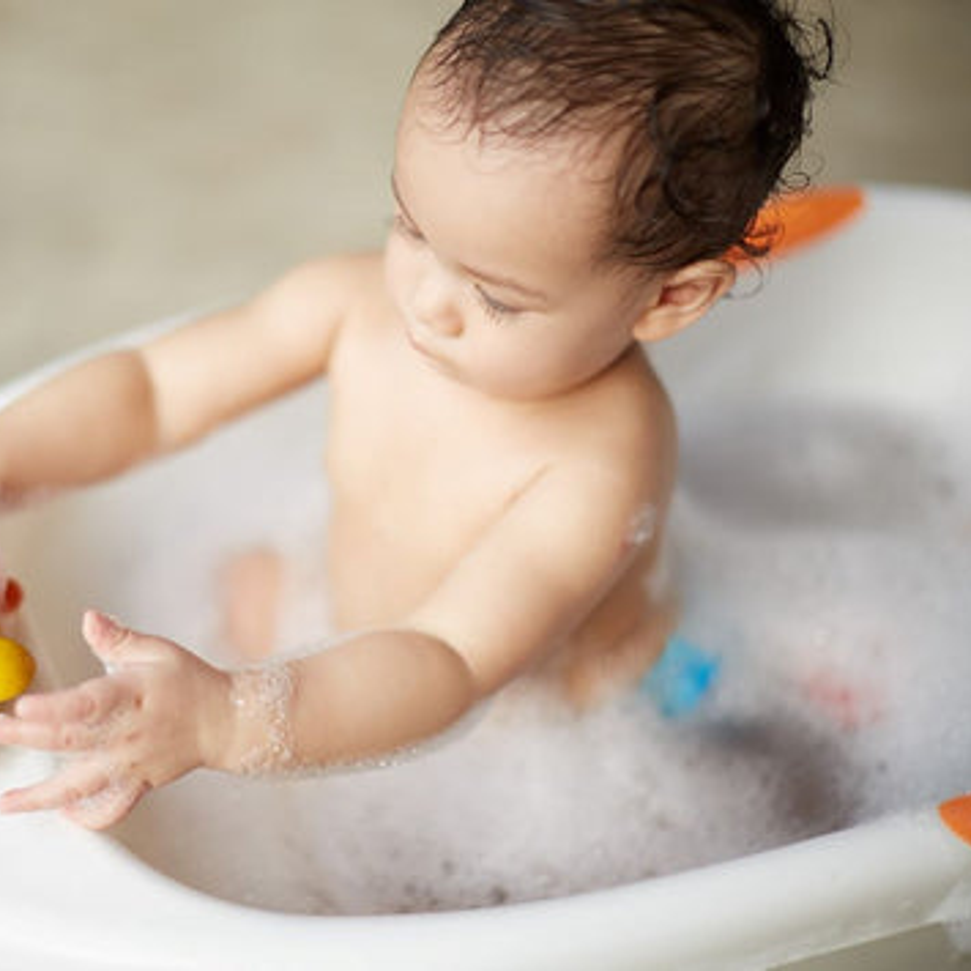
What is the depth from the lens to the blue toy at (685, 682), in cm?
110.4
